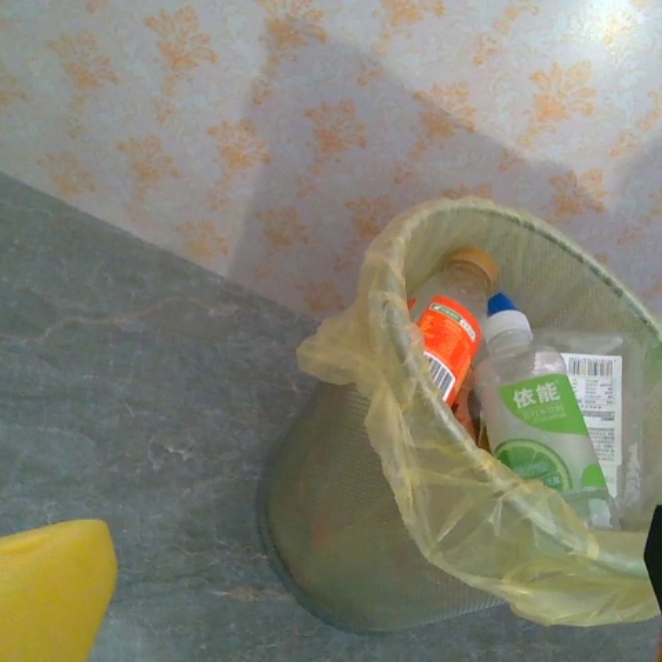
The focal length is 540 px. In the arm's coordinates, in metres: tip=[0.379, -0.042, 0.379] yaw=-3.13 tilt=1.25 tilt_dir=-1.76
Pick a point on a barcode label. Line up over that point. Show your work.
Barcode label: at (581, 366)
Where the gripper would land: below the picture
Error right in the picture ≈ 0.236 m
Error up in the picture ≈ 0.213 m
Picture right, in the arm's axes = (cos(yaw), sin(yaw)) = (cos(-3.13), sin(-3.13)) = (-1.000, -0.012)
Picture up, in the arm's axes = (-sin(yaw), cos(yaw)) = (0.012, -1.000)
Move = error right × picture right + error up × picture up = 0.236 × (-1.000, -0.012) + 0.213 × (0.012, -1.000) = (-0.233, -0.216) m
Goal = tip + move = (0.379, -0.042) + (-0.233, -0.216) = (0.146, -0.258) m
Distance to move = √((-0.233)² + (-0.216)²) = 0.318 m
Lined up before moving (within 0.02 m)? 0.318 ≥ 0.02, so no
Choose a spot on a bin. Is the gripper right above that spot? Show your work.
Bin: at (490, 531)
Where the gripper would land: below the picture
Error right in the picture ≈ 0.117 m
Error up in the picture ≈ 0.061 m
Picture right, in the arm's axes = (cos(yaw), sin(yaw)) = (cos(-3.13), sin(-3.13)) = (-1.000, -0.012)
Picture up, in the arm's axes = (-sin(yaw), cos(yaw)) = (0.012, -1.000)
Move = error right × picture right + error up × picture up = 0.117 × (-1.000, -0.012) + 0.061 × (0.012, -1.000) = (-0.116, -0.062) m
Goal = tip + move = (0.379, -0.042) + (-0.116, -0.062) = (0.263, -0.104) m
Distance to move = √((-0.116)² + (-0.062)²) = 0.132 m
Lined up (within 0.02 m)? 0.132 ≥ 0.02, so no
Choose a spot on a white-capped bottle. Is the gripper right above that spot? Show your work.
White-capped bottle: at (533, 414)
Where the gripper would land: below the picture
Error right in the picture ≈ 0.167 m
Error up in the picture ≈ 0.143 m
Picture right, in the arm's axes = (cos(yaw), sin(yaw)) = (cos(-3.13), sin(-3.13)) = (-1.000, -0.012)
Picture up, in the arm's axes = (-sin(yaw), cos(yaw)) = (0.012, -1.000)
Move = error right × picture right + error up × picture up = 0.167 × (-1.000, -0.012) + 0.143 × (0.012, -1.000) = (-0.165, -0.145) m
Goal = tip + move = (0.379, -0.042) + (-0.165, -0.145) = (0.214, -0.187) m
Distance to move = √((-0.165)² + (-0.145)²) = 0.220 m
Lined up (within 0.02 m)? 0.220 ≥ 0.02, so no
